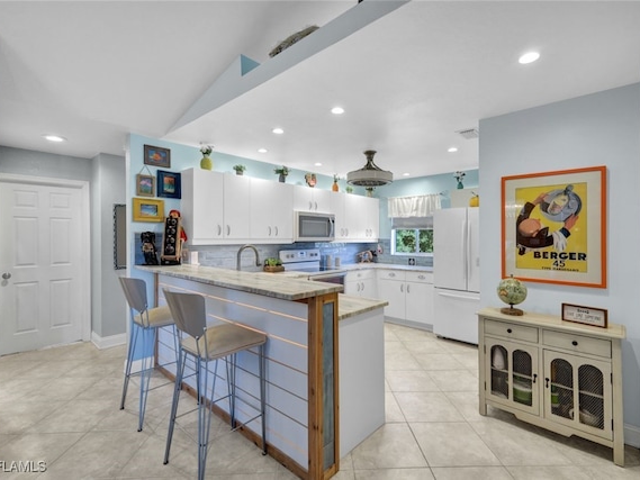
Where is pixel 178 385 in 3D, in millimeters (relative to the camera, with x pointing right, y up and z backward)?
(-859, -883, -1957)

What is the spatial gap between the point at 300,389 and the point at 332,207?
3612mm

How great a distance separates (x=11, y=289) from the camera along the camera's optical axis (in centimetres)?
385

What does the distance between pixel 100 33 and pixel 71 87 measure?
67 cm

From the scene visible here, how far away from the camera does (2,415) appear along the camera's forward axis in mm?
2537

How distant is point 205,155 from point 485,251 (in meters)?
3.14

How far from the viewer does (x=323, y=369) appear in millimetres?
1806

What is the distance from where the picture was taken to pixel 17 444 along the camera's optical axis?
2.19 meters

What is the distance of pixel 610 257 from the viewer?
2.18 metres

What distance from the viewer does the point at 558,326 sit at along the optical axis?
2.09 meters

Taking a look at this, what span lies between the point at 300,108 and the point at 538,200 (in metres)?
2.02

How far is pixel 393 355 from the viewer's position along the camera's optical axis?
370 cm

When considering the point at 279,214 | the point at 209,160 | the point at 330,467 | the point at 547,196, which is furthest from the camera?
the point at 279,214

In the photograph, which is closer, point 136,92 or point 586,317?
point 586,317

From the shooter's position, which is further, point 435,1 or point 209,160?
point 209,160

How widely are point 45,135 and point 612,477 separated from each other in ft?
17.8

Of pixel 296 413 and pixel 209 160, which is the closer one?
pixel 296 413

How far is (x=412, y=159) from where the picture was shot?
13.8 feet

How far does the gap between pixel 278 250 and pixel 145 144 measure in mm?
2190

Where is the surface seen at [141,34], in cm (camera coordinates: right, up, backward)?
(-117, 135, -213)

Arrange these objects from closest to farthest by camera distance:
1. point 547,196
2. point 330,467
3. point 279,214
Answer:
point 330,467 < point 547,196 < point 279,214

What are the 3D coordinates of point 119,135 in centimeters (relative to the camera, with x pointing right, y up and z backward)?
(-210, 110, -341)

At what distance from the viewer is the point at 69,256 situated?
4232 millimetres
